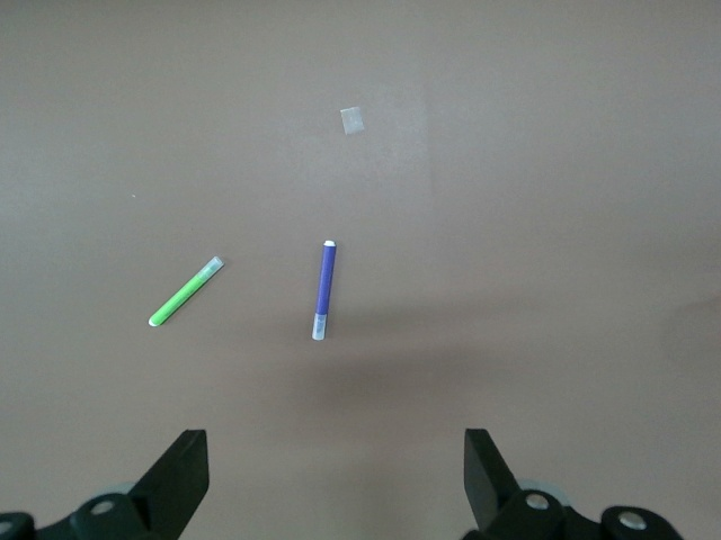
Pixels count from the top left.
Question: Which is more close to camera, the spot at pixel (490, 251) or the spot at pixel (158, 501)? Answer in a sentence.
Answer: Pretty sure it's the spot at pixel (158, 501).

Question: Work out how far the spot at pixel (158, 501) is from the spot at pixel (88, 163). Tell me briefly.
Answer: Looks like 563 mm.

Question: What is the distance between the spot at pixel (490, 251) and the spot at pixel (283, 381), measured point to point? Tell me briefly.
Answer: Around 323 mm.

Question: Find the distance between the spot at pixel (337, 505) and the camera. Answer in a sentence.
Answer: That's 622 mm.

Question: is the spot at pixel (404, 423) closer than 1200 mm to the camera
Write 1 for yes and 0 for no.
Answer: 1

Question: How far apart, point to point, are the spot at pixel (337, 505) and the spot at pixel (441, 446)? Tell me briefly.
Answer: 175 mm or so.

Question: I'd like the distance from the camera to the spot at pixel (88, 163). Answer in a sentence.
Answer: Its depth is about 551 mm.

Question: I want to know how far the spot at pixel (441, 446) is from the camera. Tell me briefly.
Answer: Close to 597 mm.

